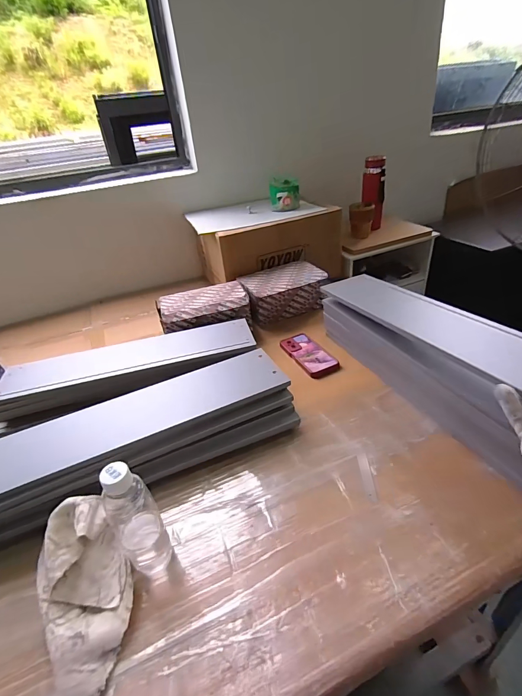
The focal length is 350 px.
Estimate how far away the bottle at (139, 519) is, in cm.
45.3
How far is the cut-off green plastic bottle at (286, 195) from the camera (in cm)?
121.9
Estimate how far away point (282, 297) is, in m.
1.036
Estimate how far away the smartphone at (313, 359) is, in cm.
88.0
